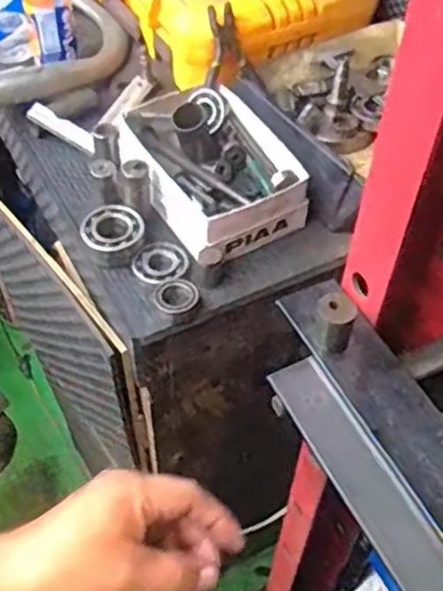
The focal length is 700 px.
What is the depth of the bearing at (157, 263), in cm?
76.9
